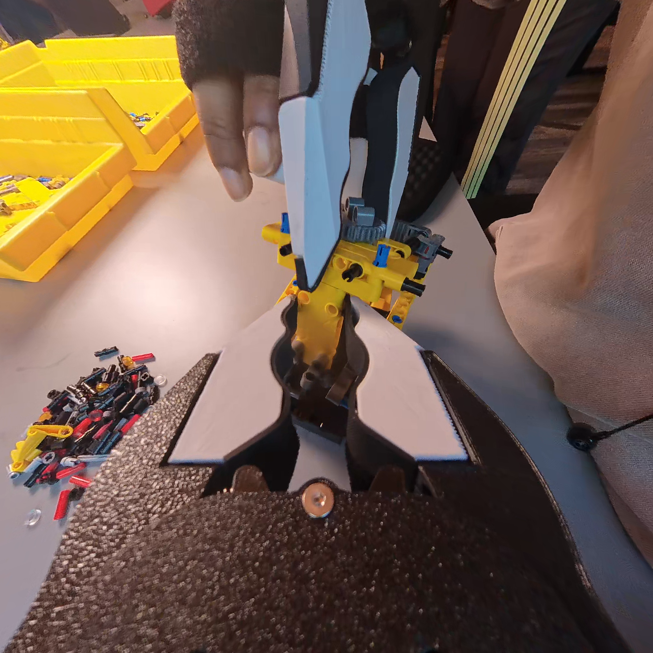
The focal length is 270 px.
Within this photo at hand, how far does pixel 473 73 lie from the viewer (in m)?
0.794

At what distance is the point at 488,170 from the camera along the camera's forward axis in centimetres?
67.0

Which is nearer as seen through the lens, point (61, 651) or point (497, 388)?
point (61, 651)

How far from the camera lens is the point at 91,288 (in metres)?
0.283

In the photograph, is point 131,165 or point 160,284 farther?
point 131,165

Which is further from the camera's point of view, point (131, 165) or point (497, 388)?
point (131, 165)

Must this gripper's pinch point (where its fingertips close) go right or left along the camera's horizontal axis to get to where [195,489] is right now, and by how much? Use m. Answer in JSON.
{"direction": "left", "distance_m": 0.027}

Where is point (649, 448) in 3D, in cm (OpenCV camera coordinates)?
(16.0, 6.1, 13.6)

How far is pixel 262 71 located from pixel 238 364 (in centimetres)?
10.0

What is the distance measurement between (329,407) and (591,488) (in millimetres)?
169

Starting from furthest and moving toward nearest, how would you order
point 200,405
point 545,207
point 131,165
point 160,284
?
point 131,165 → point 160,284 → point 545,207 → point 200,405

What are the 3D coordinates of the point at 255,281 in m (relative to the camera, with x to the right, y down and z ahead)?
(-0.072, -0.045, 0.277)

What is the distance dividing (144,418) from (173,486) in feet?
0.076

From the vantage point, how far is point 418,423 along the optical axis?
7.1cm

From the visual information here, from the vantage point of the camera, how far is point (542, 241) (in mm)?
210

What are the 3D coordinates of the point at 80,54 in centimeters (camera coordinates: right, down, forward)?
(-41.1, -45.5, 45.8)

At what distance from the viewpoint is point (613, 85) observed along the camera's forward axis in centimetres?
15.3

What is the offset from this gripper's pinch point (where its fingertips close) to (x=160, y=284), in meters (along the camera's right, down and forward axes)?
(-0.171, -0.029, 0.129)

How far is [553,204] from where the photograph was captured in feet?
0.724

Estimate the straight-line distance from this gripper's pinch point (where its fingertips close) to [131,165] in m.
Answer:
0.380

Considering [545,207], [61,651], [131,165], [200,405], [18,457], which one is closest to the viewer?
[61,651]

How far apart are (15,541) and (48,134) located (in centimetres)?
45.3

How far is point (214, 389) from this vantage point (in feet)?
0.264

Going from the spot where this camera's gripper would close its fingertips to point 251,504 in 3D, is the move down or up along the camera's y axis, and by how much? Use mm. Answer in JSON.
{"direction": "down", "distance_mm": 48}

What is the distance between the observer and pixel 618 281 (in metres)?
0.143

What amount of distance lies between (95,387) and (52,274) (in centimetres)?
17.6

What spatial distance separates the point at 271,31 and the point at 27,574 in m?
0.293
